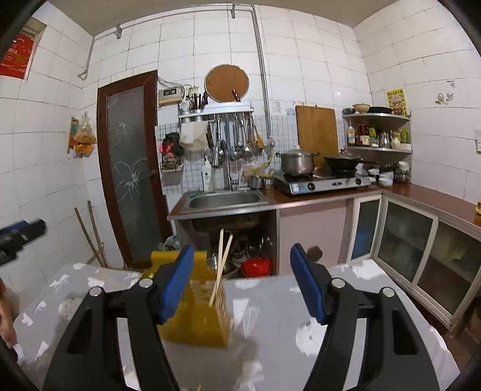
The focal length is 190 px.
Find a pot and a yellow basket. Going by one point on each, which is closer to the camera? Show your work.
Pot: at (296, 162), depth: about 118.3 cm
Yellow basket: at (196, 323), depth: about 23.1 cm
Depths: 23.1 < 118.3
Closer to the camera: yellow basket
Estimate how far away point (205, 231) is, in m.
1.105
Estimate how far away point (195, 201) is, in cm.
121.8
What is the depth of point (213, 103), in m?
1.356
